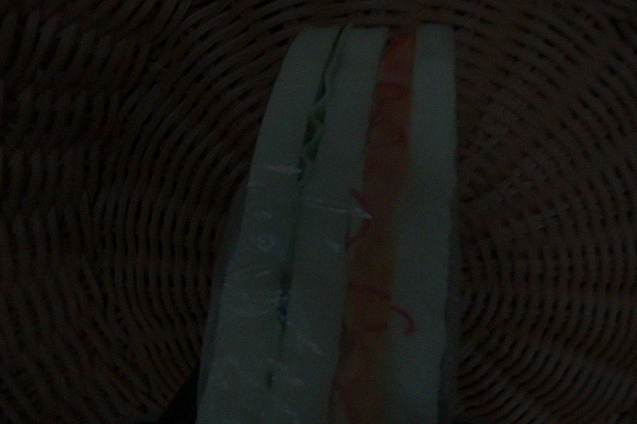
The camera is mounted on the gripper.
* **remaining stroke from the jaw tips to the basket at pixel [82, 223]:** 3.5 cm
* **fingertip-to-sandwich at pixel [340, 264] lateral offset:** 0.8 cm right
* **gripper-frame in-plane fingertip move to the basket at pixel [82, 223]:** 8.8 cm left, 4.5 cm up
